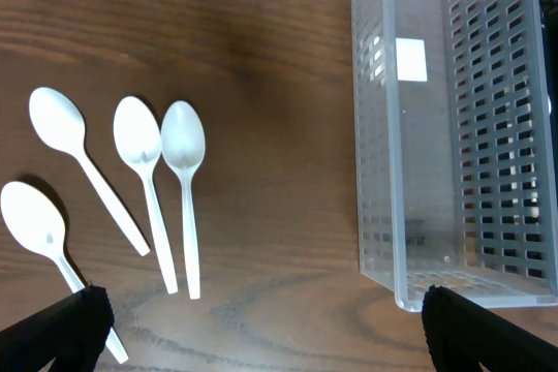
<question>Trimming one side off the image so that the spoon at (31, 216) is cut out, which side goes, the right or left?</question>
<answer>left</answer>
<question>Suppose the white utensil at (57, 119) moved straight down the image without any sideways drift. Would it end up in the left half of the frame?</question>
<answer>yes</answer>
